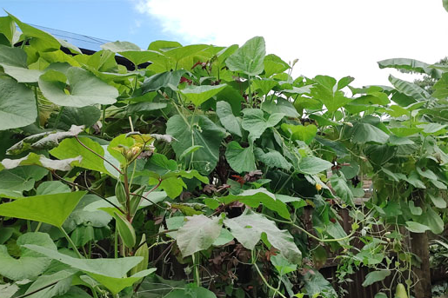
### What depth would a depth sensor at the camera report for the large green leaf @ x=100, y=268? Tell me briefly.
Looks like 1.18 m.

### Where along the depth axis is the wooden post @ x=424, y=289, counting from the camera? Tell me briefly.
The camera is 3.14 m from the wooden post @ x=424, y=289.

